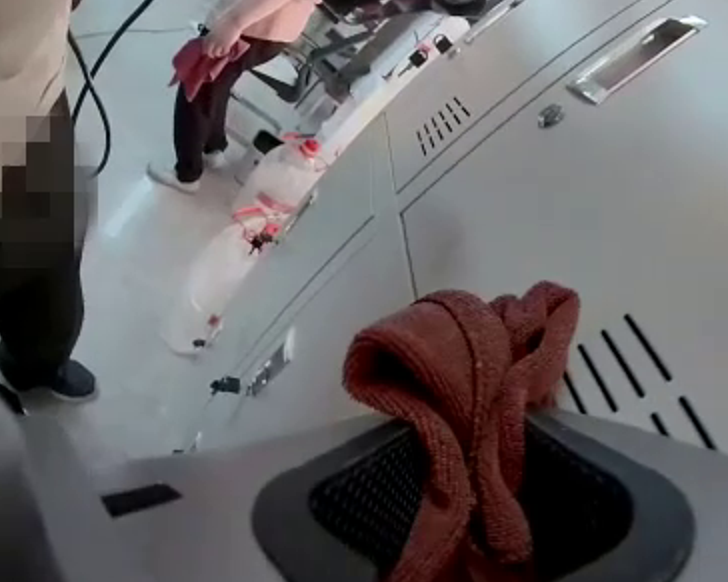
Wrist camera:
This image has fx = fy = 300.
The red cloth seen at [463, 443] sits 8.4 cm from the camera.
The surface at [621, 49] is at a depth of 11.6 cm.
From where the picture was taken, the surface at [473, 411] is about 8.6 cm away.
